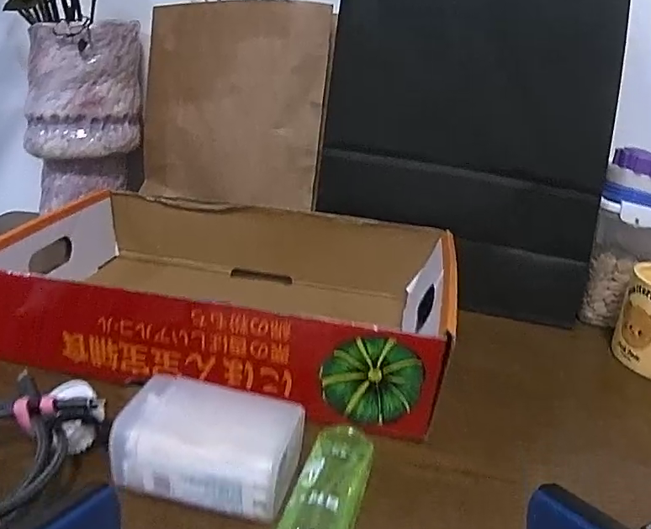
Looking at this photo, what's the depth of the point at <406, 3>? Use a full sentence. -> By my estimate, the point at <406, 3> is 51.6 cm from the camera.
Checking: how far is the point at <455, 379> from the point at <406, 3>? Use a full sentence. -> The distance from the point at <455, 379> to the point at <406, 3> is 32.4 cm.
What's the depth of the point at <619, 469> in this frame? Use a full sentence. -> From where the picture was taken, the point at <619, 469> is about 34.4 cm away.
What distance is the point at <643, 516> from the camera at? Use a full sentence. -> In this image, the depth of the point at <643, 516> is roughly 30.3 cm.
How far from the point at <391, 441> is the point at <643, 516>? Use a full sentence. -> The direct distance between the point at <643, 516> and the point at <391, 441> works out to 15.8 cm.
Roughly how far is the point at <140, 134> from the point at <620, 70> in the actual scene? Use a full sentence. -> distance from the point at <140, 134> to the point at <620, 70> is roughly 49.8 cm
Compute the depth of the point at <455, 379> in camera coordinates. Use a full sentence. -> The point at <455, 379> appears at a camera distance of 44.0 cm.
I need to know: is the point at <391, 441> nearer the camera than the point at <140, 134> is? -> Yes
